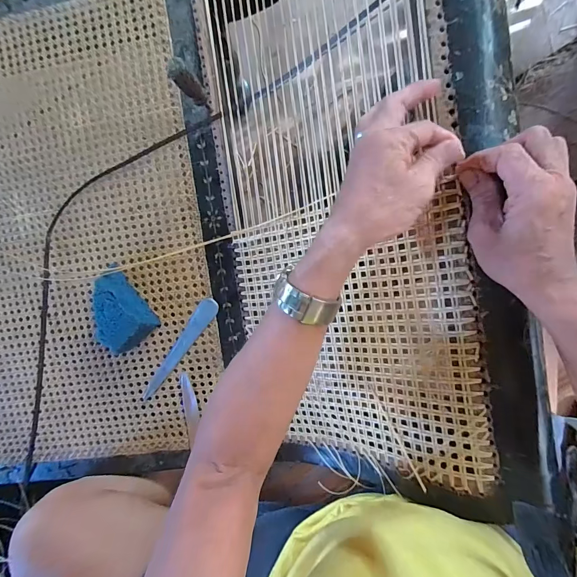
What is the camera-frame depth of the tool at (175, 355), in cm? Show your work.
Opposite edges: (214, 299), (147, 400)
Actual span across the line of sight ~ 18.7 cm
Span in pixels = sqrt((214 - 147)**2 + (400 - 299)**2) = 121 px
Focal length ~ 340 px
Depth = focal length * actual span / span in pixels = 340 * 18.7 / 121 = 52.5 cm
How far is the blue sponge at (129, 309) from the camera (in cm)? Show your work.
Opposite edges: (94, 280), (142, 341)
Actual span across the line of sight ~ 11.5 cm
Span in pixels = sqrt((142 - 94)**2 + (341 - 280)**2) = 78 px
Depth = focal length * actual span / span in pixels = 340 * 11.5 / 78 = 50.1 cm
